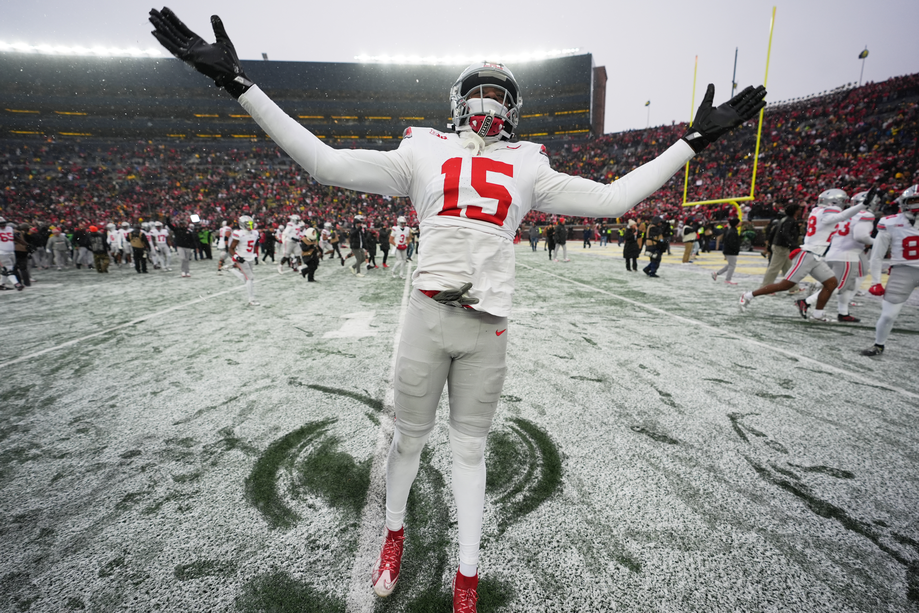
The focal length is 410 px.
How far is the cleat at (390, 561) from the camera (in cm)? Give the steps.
Edge pixels: (400, 528), (383, 596)
Physical size ≈ 31.3 cm
Size in the image = √((400 − 383)² + (596 − 528)²) = 70 px
Depth = focal length × physical size / size in the image = 410 × 31.3 / 70 = 183.3 cm
